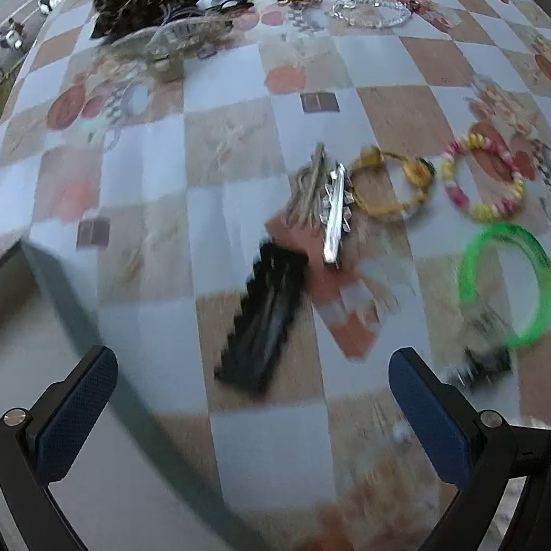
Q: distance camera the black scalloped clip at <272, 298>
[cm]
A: Estimated at 17.1 cm.
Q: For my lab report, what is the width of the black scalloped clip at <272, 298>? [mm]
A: It's about 27 mm across.
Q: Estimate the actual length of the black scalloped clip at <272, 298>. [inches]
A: Maybe 3.1 in.
